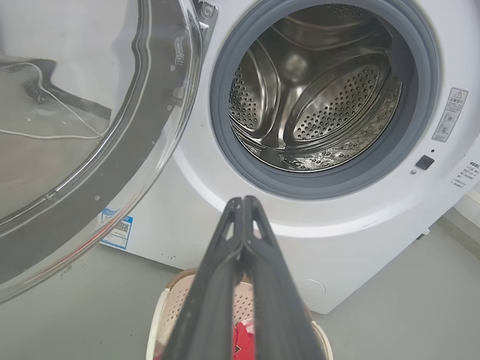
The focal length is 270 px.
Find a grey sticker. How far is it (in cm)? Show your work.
Pixel: (458, 94)
Endpoints: (440, 140), (460, 89)
Apparent size = sqrt((460 - 440)^2 + (140 - 89)^2) = 55 px
Real size ≈ 8.1 cm
Depth = focal length * real size / apparent size = 270 * 8.1 / 55 = 39.8 cm
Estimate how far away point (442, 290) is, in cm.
105.7
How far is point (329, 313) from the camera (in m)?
0.75
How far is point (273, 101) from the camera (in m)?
0.78
